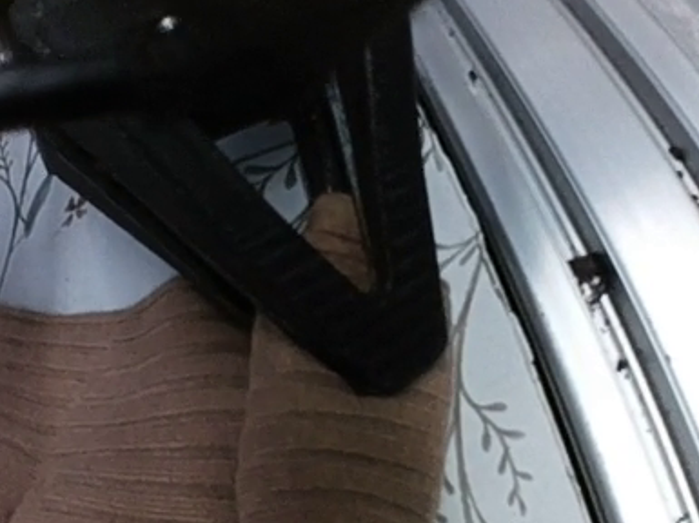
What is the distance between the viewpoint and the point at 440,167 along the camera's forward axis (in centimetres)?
13.4

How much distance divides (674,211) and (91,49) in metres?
0.11

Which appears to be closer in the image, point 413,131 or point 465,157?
point 413,131

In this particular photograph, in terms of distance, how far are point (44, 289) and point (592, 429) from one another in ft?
0.47

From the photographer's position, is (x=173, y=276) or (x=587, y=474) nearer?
(x=587, y=474)

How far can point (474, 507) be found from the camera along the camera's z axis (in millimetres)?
100

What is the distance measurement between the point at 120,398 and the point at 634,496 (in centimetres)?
10.3

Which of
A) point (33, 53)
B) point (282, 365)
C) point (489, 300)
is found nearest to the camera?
point (33, 53)

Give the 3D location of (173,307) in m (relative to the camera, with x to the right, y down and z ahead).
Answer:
(-0.037, 0.010, 0.127)

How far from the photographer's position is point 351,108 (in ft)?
0.33

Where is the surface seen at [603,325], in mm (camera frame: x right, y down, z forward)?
(47, 12, 108)

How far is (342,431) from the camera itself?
8.9cm

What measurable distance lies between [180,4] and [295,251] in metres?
0.04

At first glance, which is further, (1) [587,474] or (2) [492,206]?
(2) [492,206]

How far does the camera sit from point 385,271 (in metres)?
0.10

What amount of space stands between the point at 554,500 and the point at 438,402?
0.03 metres

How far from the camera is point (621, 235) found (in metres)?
0.11

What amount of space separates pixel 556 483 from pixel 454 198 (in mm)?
62

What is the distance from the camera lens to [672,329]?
102 mm

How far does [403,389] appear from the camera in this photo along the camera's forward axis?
3.66 inches

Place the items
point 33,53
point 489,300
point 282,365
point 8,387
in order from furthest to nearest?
point 8,387 → point 489,300 → point 282,365 → point 33,53

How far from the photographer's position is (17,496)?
0.12 meters

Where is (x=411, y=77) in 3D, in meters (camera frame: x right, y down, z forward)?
(0.011, -0.031, 0.102)
